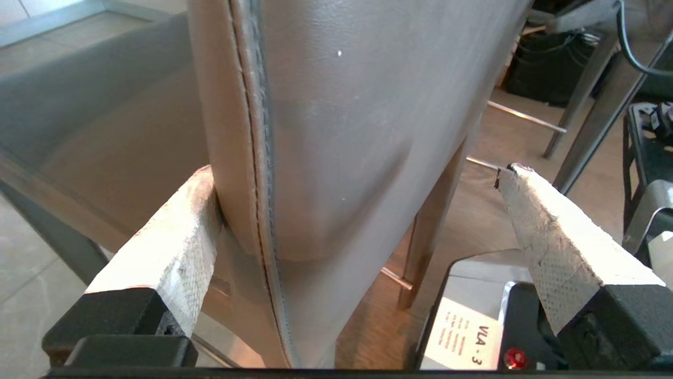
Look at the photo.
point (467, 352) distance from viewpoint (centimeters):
52.1
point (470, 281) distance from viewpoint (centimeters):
59.9
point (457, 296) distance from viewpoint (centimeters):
58.1
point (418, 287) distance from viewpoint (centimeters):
84.5
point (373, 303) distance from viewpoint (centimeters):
89.0
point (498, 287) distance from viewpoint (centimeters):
58.5
